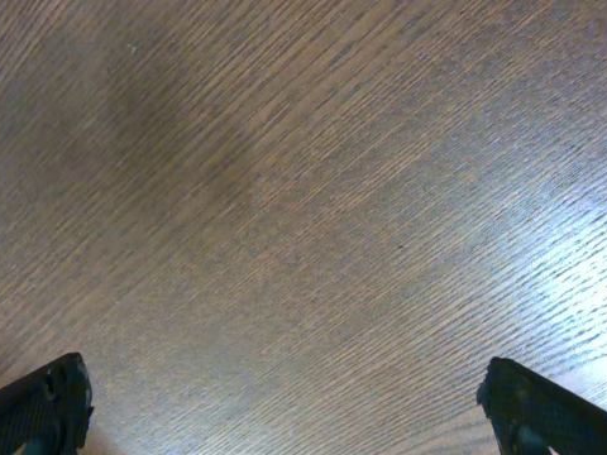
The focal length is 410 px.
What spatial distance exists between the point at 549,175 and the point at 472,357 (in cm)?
8.8

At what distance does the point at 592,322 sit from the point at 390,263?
94 mm

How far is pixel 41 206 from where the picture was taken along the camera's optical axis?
186mm

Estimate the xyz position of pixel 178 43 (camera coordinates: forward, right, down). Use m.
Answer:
(0.165, -0.051, -0.076)

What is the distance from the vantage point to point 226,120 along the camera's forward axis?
0.17 meters

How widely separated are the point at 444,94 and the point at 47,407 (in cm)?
16.4

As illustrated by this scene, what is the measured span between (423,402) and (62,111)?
215 millimetres

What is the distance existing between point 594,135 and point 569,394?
13.3 centimetres

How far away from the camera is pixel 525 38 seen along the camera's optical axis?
15.9 centimetres

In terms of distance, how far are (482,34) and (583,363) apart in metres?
0.15

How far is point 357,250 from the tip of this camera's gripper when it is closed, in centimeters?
9.6

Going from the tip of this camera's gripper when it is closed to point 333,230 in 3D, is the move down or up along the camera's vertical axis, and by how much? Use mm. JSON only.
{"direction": "up", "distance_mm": 33}

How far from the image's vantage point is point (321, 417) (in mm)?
207

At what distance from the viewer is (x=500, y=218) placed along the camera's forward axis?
177mm

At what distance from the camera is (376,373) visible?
0.653ft

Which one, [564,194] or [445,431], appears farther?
[445,431]

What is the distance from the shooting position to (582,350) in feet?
0.62

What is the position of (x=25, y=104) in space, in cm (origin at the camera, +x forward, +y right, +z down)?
(17.5, -12.3, -5.5)

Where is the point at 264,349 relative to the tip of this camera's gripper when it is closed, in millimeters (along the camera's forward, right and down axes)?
(104, -15, 25)

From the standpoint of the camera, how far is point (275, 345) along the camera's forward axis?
0.20 meters

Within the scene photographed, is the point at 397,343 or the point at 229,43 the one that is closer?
the point at 229,43

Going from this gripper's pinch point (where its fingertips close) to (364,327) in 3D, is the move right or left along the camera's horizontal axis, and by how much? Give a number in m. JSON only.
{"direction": "right", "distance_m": 0.033}

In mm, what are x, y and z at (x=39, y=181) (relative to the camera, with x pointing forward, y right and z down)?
(183, -122, -21)

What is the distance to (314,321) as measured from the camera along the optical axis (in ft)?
0.64
